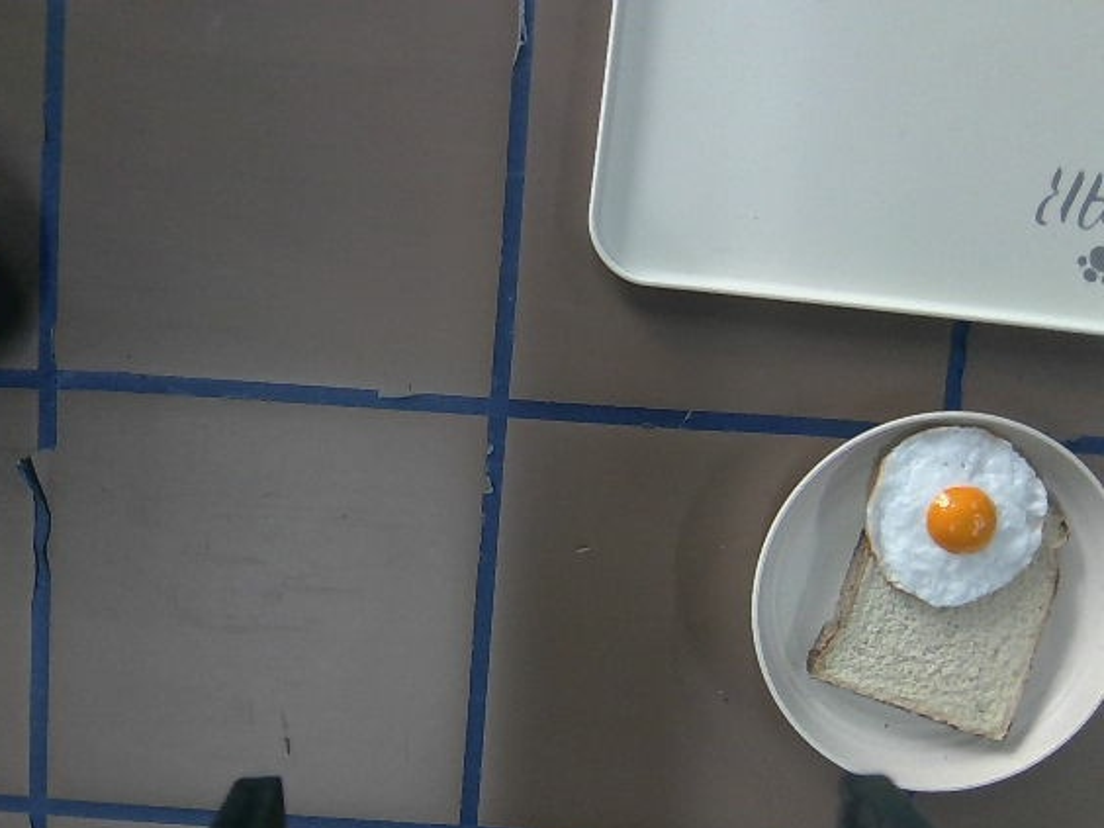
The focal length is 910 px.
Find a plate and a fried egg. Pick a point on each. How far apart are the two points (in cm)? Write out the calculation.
Plate: at (866, 735), depth ≈ 48.5 cm
Fried egg: at (958, 500), depth ≈ 45.1 cm
Gap across the image ≈ 13.1 cm
Depth gap = 48.5 − 45.1 = 3.4 cm
Straight-line distance = √(gap across the image² + depth gap²) = √(13.1² + 3.4²) = 13.5 cm
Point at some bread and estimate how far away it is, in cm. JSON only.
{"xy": [944, 664], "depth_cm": 47.2}
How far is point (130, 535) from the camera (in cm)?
48.9
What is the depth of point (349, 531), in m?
0.488
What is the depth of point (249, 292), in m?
0.476
